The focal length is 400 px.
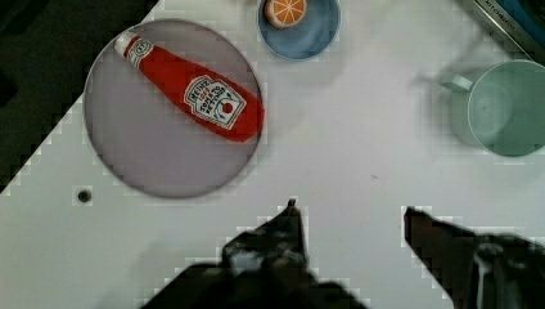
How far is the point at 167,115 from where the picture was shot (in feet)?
1.811

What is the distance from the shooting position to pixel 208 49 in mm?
531

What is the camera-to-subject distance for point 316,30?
1.785 ft

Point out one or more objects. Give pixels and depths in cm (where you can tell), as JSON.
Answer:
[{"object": "greyish-pink plate", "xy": [148, 148]}, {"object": "pale green mug", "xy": [504, 107]}, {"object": "red ketchup bottle", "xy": [193, 90]}, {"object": "orange slice", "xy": [287, 12]}, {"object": "blue bowl", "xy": [302, 32], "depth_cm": 54.3}]

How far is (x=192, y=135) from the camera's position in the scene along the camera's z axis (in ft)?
1.815

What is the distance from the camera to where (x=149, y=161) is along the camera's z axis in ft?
1.804

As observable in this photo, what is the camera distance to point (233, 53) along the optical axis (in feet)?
1.739

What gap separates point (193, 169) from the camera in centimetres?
55.3

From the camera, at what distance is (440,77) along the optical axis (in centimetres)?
57.0
